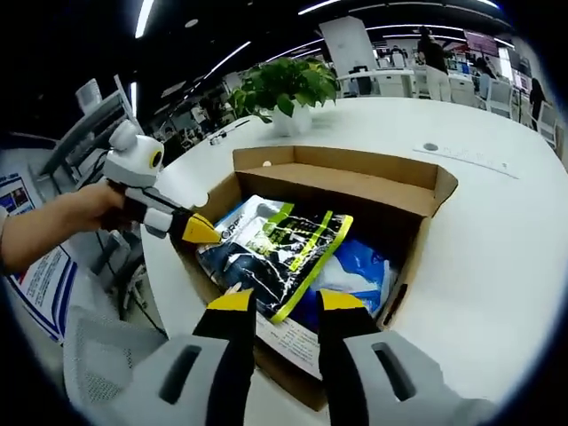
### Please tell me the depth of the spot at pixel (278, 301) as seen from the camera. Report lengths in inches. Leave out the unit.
5.4

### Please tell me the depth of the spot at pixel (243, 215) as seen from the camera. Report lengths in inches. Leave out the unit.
9.6

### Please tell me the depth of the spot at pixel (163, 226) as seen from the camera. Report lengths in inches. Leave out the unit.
6.9

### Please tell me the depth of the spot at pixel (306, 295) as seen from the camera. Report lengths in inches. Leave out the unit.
5.5

